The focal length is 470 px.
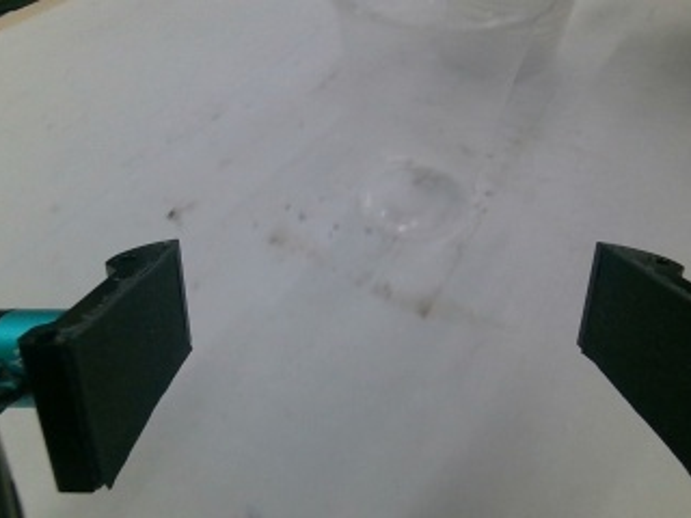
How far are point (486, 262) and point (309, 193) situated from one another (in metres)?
0.086

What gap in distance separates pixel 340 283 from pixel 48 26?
0.314 meters

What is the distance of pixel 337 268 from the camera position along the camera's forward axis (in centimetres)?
19.2

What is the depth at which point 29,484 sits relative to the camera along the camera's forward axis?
0.461 ft

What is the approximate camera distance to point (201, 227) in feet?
0.683

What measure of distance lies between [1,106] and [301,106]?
17.7cm

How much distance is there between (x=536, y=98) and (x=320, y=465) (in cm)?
23.1

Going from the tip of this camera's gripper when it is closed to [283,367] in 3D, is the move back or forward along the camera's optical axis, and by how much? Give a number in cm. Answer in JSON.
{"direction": "forward", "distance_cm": 5.1}

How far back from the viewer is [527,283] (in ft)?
0.612

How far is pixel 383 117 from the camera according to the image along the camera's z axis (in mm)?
258

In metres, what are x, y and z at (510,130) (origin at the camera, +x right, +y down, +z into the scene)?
(0.088, -0.068, 0.249)

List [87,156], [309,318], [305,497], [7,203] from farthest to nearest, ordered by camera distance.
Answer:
[87,156] → [7,203] → [309,318] → [305,497]

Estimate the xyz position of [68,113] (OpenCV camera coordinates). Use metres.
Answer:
(-0.159, -0.084, 0.266)

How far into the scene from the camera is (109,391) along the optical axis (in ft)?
0.225

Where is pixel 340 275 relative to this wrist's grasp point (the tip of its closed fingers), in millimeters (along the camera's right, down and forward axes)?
(-11, -1, 77)

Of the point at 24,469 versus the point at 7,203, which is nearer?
the point at 24,469

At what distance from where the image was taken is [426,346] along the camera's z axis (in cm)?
16.9

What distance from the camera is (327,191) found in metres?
0.222

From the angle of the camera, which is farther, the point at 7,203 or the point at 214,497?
the point at 7,203

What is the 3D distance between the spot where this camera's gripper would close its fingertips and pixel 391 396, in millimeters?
59

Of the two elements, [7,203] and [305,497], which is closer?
[305,497]

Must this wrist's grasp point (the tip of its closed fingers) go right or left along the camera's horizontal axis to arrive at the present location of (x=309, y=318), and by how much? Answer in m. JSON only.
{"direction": "left", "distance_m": 0.022}

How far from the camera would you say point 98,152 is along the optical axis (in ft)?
0.797

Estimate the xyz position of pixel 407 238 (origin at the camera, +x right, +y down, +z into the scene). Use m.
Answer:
(0.026, -0.009, 0.202)

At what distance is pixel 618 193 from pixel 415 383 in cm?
13.9

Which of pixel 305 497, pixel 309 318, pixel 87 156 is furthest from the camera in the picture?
pixel 87 156

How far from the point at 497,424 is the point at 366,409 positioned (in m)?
0.043
